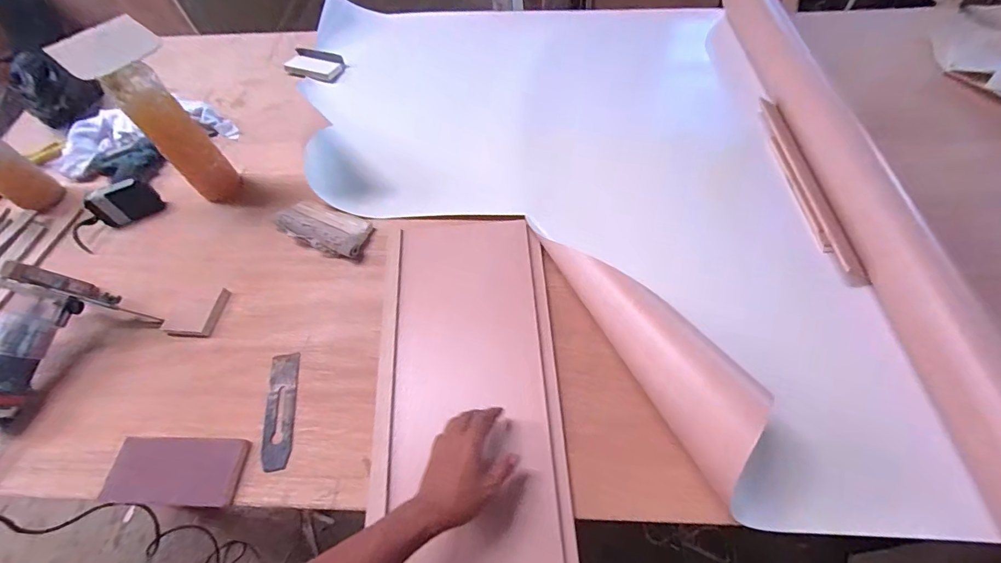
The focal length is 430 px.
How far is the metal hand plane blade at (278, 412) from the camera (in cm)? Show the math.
Opposite edges: (284, 354), (275, 472)
True span ≈ 18.3 cm
Apparent span = √((284 - 275)² + (472 - 354)²) = 118 px
Depth = focal length × true span / apparent span = 430 × 18.3 / 118 = 66.7 cm
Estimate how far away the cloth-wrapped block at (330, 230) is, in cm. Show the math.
Opposite edges: (276, 213), (366, 244)
True span ≈ 18.6 cm
Apparent span = √((366 - 276)² + (244 - 213)²) = 95 px
Depth = focal length × true span / apparent span = 430 × 18.6 / 95 = 84.2 cm
